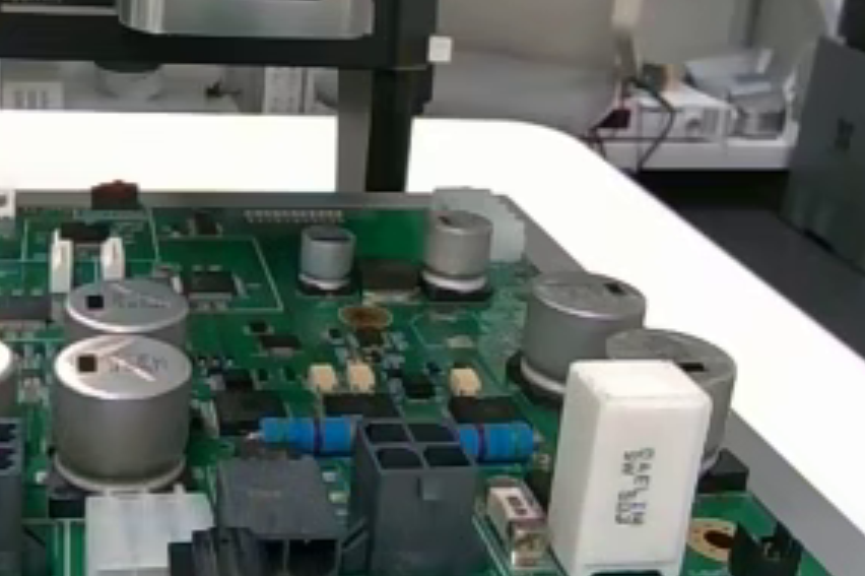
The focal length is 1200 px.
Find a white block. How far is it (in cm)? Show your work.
Location: (628, 458)
Opposite edges: (609, 571), (644, 363)
Size in pixels = sqrt((644 - 609)^2 + (571 - 363)^2) = 211 px
Real size ≈ 2.6 cm
Depth = focal length * real size / size in pixels = 1200 * 2.6 / 211 = 14.8 cm
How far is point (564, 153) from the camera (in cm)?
87.4
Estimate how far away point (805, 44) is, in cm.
303.9
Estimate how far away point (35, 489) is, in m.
0.162
